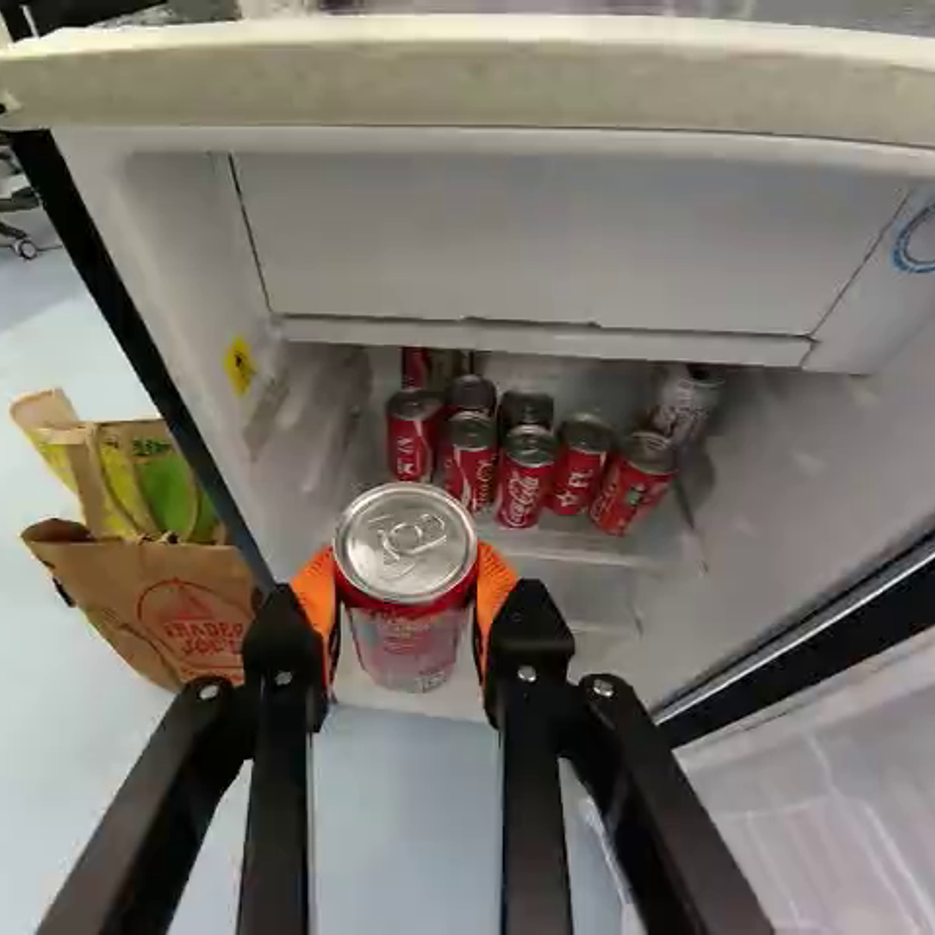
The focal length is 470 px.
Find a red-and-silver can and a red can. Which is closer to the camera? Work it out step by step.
Red-and-silver can: at (408, 544), depth ~ 17.9 cm
Red can: at (528, 452), depth ~ 42.9 cm
Depths: 17.9 < 42.9
Closer to the camera: red-and-silver can
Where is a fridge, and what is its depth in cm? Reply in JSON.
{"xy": [299, 195], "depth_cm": 23.8}
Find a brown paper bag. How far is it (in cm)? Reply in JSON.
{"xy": [170, 604], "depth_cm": 64.9}
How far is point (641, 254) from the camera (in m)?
0.24
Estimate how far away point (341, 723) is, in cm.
76.6
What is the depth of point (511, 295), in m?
0.27
